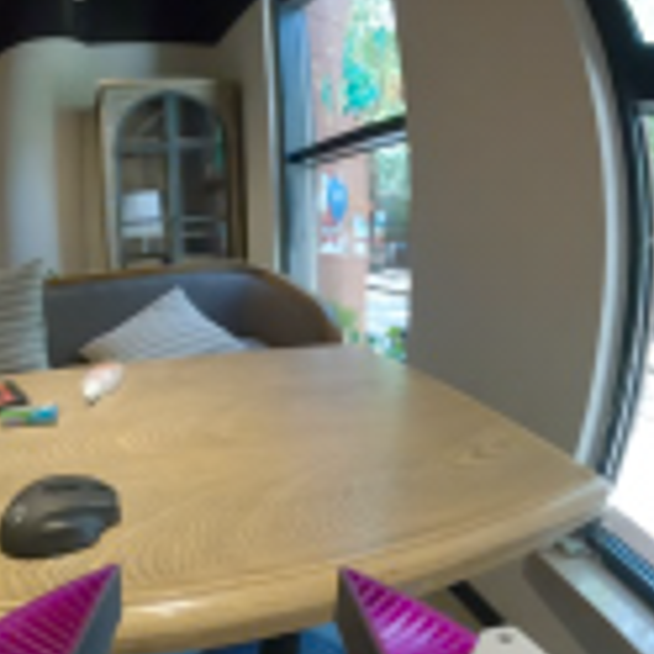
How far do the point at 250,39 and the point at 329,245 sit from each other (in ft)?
4.743

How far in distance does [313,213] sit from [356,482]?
2.158 meters

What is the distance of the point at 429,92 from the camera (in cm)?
128.1

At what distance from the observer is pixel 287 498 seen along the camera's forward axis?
1.363 feet

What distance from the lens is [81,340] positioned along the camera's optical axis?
1.552 metres

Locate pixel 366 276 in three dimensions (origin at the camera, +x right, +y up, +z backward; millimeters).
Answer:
(184, 231, -2096)

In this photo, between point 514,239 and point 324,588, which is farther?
point 514,239

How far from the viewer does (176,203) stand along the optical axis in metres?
2.604

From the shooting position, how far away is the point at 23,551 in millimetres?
276

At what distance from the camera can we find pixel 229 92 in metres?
2.648

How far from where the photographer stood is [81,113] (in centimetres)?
254.0

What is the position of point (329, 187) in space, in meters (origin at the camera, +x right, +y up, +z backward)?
(0.037, 0.718, -2.300)

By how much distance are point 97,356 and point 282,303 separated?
27.07 inches

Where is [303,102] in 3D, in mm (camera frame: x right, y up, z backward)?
(-68, 1242, -2333)

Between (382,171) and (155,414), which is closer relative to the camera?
(155,414)

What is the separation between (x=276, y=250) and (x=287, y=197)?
0.303 metres

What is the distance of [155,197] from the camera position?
255.2 centimetres

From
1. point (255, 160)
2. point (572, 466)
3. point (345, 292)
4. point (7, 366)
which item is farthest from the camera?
point (255, 160)

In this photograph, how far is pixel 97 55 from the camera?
8.243ft

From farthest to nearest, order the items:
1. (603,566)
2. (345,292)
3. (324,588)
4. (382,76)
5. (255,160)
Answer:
(255,160), (345,292), (382,76), (603,566), (324,588)

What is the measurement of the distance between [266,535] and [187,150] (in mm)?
2726

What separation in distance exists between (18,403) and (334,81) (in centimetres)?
208.7

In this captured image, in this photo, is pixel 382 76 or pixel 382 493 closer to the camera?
pixel 382 493
